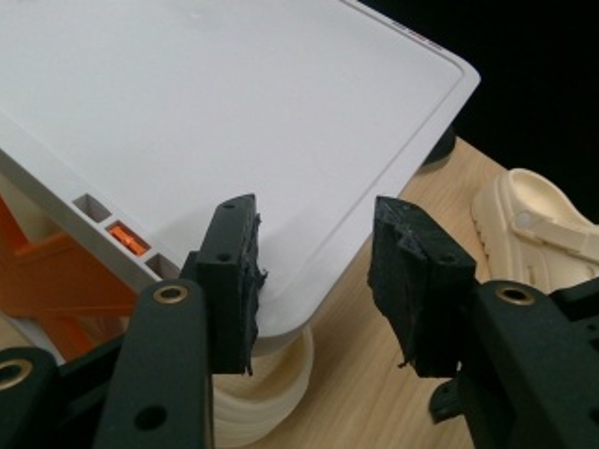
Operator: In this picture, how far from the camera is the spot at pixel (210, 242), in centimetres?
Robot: About 7.6 centimetres from the camera.
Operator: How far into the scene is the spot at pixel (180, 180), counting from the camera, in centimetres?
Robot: Looks like 12.3 centimetres.
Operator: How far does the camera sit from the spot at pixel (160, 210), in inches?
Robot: Looks like 4.2 inches.
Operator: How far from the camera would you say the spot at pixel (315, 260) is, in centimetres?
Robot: The camera is 11.2 centimetres from the spot at pixel (315, 260).
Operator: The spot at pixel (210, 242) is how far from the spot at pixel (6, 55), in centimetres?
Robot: Looks like 12.1 centimetres.
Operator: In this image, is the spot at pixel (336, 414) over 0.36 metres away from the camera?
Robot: nope
